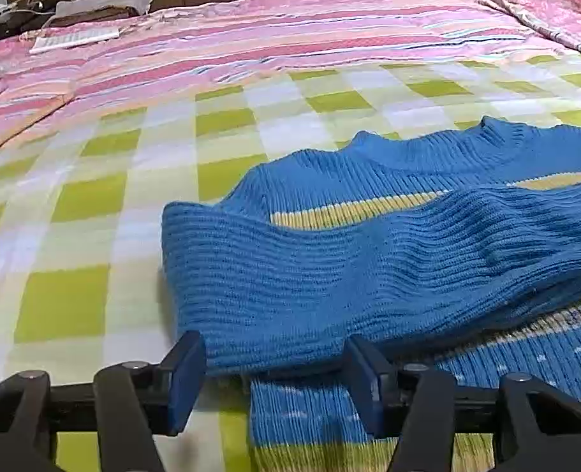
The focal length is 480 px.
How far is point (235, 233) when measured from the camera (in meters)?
0.23

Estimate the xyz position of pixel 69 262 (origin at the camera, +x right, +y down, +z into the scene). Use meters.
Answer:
(-0.138, 0.017, 0.275)

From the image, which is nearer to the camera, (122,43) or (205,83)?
(205,83)

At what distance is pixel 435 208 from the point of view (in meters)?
0.25

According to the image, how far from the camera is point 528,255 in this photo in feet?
0.73

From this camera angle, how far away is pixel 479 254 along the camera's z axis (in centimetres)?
22.8

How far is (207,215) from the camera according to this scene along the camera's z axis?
0.766 ft

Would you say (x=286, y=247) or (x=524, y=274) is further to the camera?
(x=286, y=247)

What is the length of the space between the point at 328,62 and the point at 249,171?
1.078 feet

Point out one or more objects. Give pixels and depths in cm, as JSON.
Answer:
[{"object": "pink striped quilt", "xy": [303, 39], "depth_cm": 69.1}, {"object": "checked bedspread", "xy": [66, 236], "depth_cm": 29.8}, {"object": "blue ribbed sweater", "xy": [430, 261], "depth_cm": 22.8}]

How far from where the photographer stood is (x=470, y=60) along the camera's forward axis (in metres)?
0.56

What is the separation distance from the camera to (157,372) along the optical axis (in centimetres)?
10.4

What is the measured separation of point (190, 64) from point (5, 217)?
0.40 metres

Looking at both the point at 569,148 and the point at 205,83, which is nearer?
the point at 569,148

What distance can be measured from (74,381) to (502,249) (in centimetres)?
22.1

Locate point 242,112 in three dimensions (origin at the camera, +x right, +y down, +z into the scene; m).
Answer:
(-0.047, -0.120, 0.452)

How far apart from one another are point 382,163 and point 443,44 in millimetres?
416

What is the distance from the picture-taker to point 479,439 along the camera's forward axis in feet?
0.55
